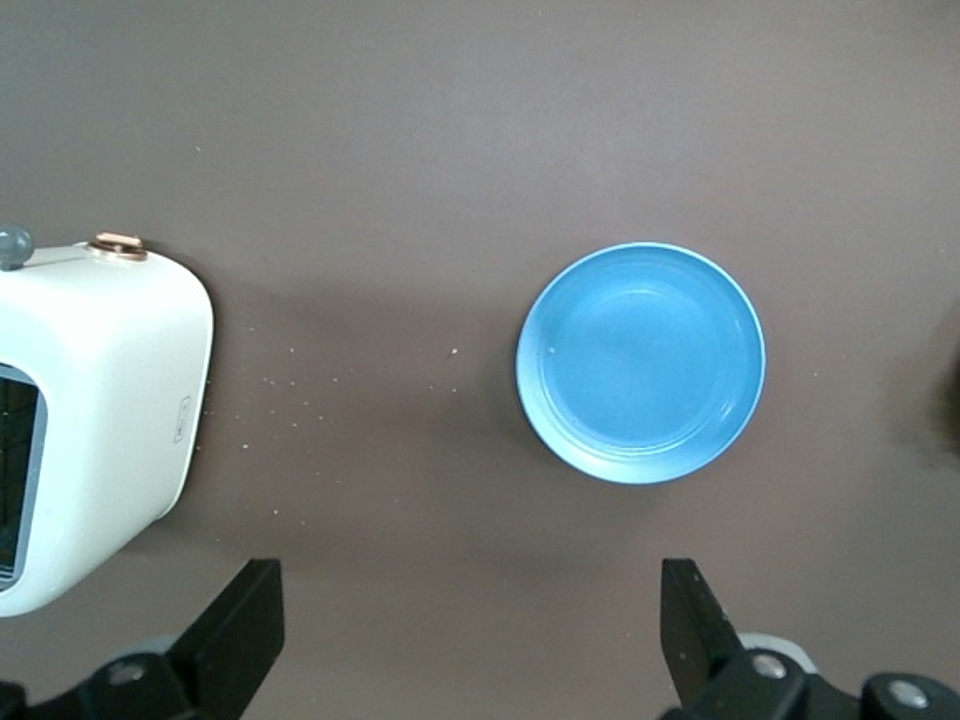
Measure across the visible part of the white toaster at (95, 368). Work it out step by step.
Physical size ≈ 23.6 cm
Opposite edges: (95, 238), (95, 568)
Size in the image = 568 − 238 = 330 px
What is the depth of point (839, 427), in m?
0.548
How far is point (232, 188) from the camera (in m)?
0.510
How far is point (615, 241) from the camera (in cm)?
51.8
